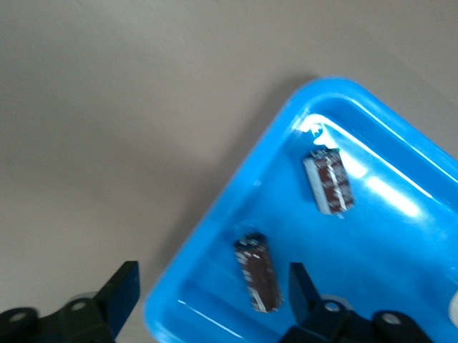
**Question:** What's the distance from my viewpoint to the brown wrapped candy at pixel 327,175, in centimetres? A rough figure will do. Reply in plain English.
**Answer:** The z-distance from the camera to the brown wrapped candy at pixel 327,175 is 20 centimetres.

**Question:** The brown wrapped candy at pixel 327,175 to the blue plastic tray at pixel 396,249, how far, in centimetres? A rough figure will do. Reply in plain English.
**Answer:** The distance from the brown wrapped candy at pixel 327,175 to the blue plastic tray at pixel 396,249 is 11 centimetres.

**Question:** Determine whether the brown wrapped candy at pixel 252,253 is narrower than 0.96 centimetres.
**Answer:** No.

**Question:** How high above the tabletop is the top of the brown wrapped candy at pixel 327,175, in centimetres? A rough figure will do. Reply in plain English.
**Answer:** Measured up from the tabletop, the highest point of the brown wrapped candy at pixel 327,175 is at 3 centimetres.

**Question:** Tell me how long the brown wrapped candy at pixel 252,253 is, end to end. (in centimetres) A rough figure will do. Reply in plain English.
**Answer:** Measured along its longest side, the brown wrapped candy at pixel 252,253 is about 7 centimetres.

